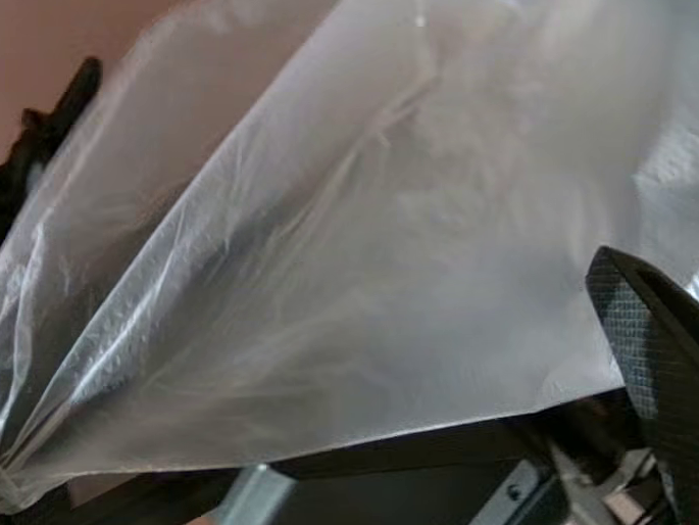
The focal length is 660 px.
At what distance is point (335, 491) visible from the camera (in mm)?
344

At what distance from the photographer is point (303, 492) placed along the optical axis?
32.7 centimetres

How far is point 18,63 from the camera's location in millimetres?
719

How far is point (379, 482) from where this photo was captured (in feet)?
1.205

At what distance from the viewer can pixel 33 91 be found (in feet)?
2.438

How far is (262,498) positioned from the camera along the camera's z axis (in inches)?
12.66

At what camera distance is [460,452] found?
1.390 feet

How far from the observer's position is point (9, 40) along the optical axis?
70.0 cm

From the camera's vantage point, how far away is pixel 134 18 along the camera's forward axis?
0.769 m

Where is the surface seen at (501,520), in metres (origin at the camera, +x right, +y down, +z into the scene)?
(0.107, 0.185, 0.470)

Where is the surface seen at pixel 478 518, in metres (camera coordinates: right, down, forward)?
(0.092, 0.187, 0.480)

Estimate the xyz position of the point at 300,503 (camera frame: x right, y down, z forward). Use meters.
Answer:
(-0.026, 0.123, 0.331)
